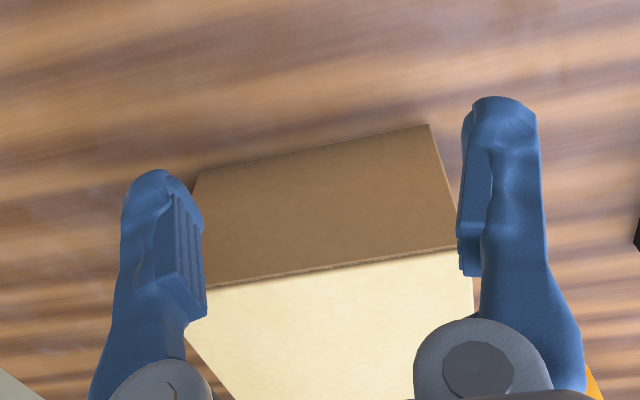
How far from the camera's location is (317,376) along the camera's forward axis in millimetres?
264

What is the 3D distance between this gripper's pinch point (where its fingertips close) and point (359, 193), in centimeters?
11.8

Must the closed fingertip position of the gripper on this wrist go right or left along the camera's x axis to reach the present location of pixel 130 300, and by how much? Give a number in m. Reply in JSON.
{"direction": "left", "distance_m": 0.039}

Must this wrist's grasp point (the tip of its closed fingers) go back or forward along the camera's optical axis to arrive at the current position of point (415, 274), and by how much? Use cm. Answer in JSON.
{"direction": "forward", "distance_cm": 8.0}

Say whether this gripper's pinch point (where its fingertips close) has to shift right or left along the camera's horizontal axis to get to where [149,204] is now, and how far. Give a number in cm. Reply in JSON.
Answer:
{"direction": "left", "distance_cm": 4.3}

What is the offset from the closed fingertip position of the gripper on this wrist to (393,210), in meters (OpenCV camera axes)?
(0.036, 0.014, 0.100)

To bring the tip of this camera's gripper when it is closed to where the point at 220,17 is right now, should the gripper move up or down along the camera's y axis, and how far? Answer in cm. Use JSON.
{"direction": "up", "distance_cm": 8.5}

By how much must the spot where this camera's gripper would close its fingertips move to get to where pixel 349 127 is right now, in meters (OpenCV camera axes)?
(0.018, -0.035, 0.151)

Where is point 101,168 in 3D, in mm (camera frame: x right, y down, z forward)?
(-143, -21, 297)

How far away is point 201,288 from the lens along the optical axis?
105mm

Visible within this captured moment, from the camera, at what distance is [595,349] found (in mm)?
432

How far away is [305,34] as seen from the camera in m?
0.237

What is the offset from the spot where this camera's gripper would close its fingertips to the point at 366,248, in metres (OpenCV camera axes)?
(0.021, 0.031, 0.086)

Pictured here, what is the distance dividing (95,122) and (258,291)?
0.153 metres

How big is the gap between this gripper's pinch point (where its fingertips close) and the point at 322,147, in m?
0.160

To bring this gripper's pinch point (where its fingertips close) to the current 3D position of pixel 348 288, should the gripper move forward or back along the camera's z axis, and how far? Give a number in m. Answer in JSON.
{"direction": "forward", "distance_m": 0.087}

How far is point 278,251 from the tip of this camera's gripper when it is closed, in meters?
0.107

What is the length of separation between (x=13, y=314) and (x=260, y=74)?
334 mm

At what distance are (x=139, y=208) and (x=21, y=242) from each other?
296 millimetres

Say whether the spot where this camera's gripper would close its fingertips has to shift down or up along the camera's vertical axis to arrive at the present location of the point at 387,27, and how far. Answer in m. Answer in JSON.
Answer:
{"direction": "up", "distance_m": 0.080}
